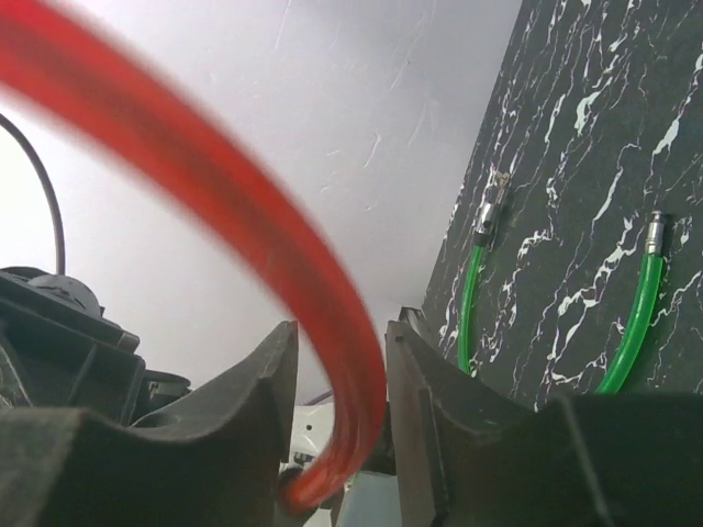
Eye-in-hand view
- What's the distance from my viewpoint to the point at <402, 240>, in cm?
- around 84.2 cm
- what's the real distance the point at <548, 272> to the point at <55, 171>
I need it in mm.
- around 737 mm
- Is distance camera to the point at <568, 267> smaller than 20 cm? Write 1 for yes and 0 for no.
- 0
